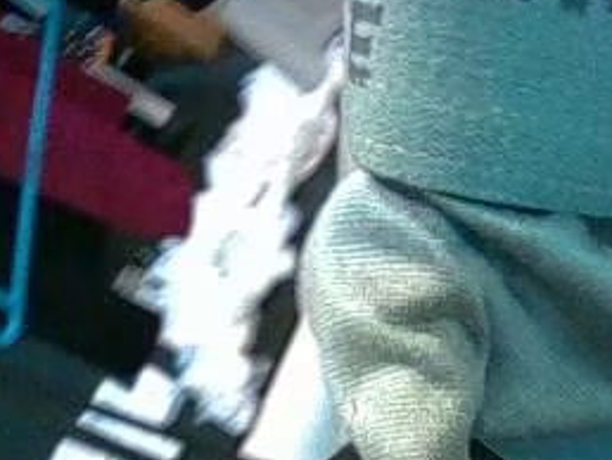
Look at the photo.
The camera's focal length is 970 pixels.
- what's the real distance the spot at (134, 224) to the spot at (418, 88)
- 0.753 m
- Is the distance from the camera to the spot at (134, 224) smaller than the distance from the camera to the spot at (480, 15)? Return a boolean.
- false
- I'm checking: the spot at (534, 141) further than 0.2 m from the camera? Return a boolean.
- false
- What's the distance to the spot at (496, 378) from the camera position?
- 0.103 m
- What's the distance from my viewpoint to the spot at (418, 88)?
- 0.097 m
- does the camera sit more than 0.057 m from the spot at (461, 373)
Return a boolean.
- true
